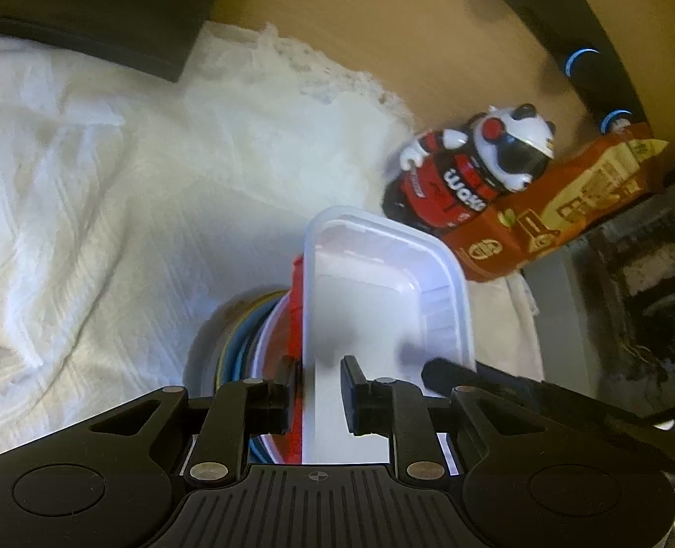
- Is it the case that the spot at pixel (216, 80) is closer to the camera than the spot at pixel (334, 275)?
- no
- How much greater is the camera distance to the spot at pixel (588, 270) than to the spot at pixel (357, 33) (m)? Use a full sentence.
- Along the optical axis, the spot at pixel (588, 270) lies beyond the spot at pixel (357, 33) by 0.213 metres.
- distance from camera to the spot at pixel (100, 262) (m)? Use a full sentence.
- The spot at pixel (100, 262) has a depth from the camera of 0.237 metres.
